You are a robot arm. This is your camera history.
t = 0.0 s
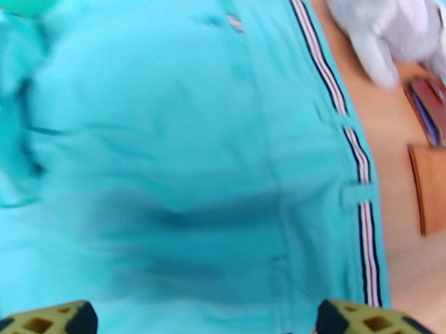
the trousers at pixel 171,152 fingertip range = 112 mm
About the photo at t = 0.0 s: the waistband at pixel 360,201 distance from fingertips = 143 mm
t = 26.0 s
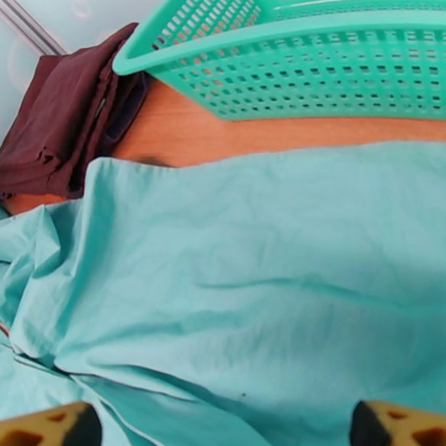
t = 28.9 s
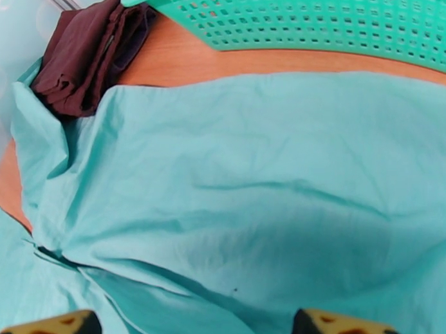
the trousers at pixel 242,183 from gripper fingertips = 109 mm
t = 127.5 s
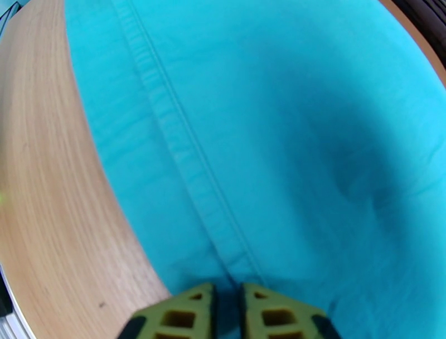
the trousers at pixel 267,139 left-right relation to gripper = right
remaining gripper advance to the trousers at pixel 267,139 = 42 mm
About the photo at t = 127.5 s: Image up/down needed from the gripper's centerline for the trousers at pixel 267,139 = up
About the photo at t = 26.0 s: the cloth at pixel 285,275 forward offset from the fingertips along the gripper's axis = 122 mm
